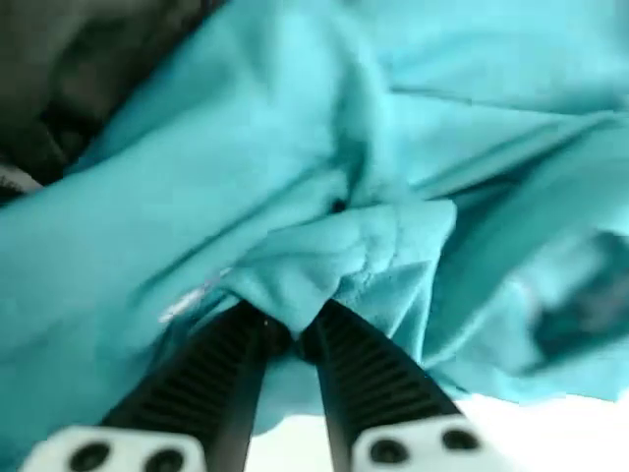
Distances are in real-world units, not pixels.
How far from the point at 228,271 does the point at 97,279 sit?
0.109 ft

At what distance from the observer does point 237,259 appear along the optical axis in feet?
0.40

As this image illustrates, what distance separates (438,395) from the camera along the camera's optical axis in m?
0.09

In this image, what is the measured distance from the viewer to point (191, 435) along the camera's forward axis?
8.0 cm

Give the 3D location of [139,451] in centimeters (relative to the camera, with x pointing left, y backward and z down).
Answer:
(2.8, -7.1, 3.4)

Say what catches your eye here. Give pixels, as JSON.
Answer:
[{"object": "teal shirt", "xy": [345, 252]}]

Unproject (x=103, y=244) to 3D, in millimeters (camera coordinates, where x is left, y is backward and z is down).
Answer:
(54, -114, 2)

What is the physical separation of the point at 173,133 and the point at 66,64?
3.8cm

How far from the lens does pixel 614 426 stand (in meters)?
0.18

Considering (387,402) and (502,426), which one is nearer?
(387,402)

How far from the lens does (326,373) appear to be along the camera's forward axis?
0.10 meters

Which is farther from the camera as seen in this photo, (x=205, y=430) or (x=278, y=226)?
(x=278, y=226)

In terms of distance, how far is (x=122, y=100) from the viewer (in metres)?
0.13

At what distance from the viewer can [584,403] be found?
179mm

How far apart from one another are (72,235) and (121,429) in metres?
0.05

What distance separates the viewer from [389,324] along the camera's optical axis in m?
0.13

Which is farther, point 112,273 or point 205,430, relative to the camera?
point 112,273

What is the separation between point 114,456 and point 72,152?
9.4 cm
